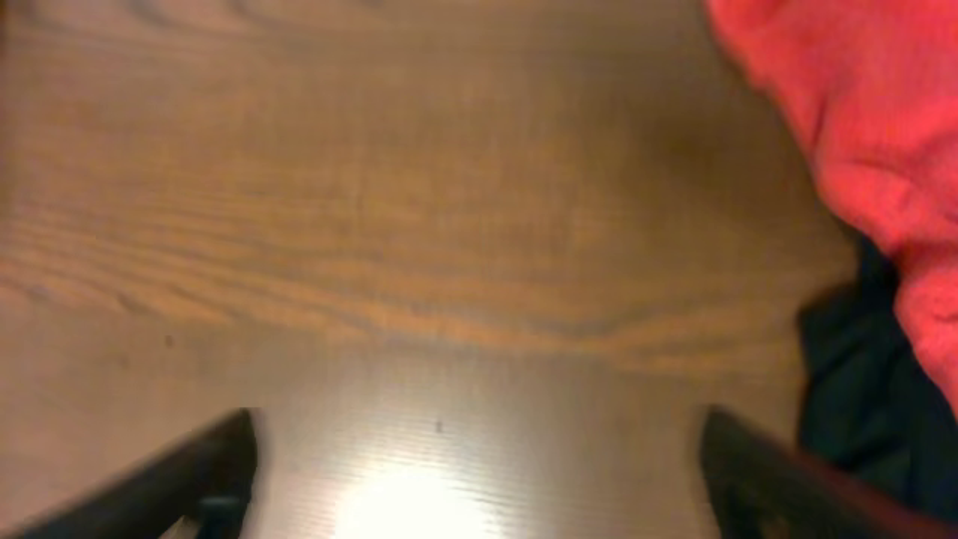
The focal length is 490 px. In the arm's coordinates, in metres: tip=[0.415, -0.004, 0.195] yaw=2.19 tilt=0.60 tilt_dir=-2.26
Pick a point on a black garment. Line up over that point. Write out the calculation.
Black garment: pixel (876, 425)
Spot straight below the gripper: (533, 374)
Gap right in the image ≈ 0.174 m
Gap up in the image ≈ -0.021 m
Image right, in the arm's axes = (cos(yaw), sin(yaw)) = (cos(2.19), sin(2.19)) = (-0.580, 0.814)
Image up, in the arm's axes = (-sin(yaw), cos(yaw)) = (-0.814, -0.580)
Move = gap right · image right + gap up · image up = 0.174 · (-0.580, 0.814) + (-0.021) · (-0.814, -0.580) = (-0.084, 0.154) m
New position = tip + move = (0.415, -0.004) + (-0.084, 0.154) = (0.331, 0.150) m
Length of the move = √((-0.084)² + 0.154²) = 0.175 m
Lined up to begin with (within 0.02 m)? 0.175 ≥ 0.02, so no
